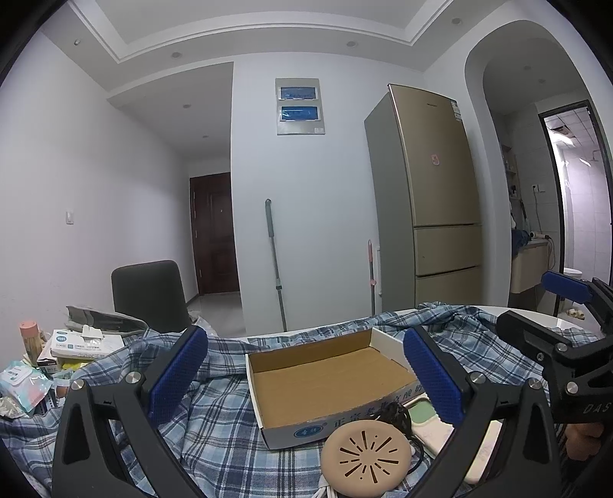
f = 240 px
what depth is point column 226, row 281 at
401.9 cm

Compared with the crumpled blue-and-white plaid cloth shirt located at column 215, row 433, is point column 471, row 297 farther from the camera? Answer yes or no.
yes

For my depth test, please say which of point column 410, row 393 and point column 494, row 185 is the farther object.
point column 494, row 185

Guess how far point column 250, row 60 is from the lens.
132.3 cm

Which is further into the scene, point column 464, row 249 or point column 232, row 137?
point column 232, row 137

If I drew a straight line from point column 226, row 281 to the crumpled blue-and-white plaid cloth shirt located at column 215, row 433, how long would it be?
402.7 cm

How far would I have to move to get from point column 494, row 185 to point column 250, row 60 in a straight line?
203.5 cm

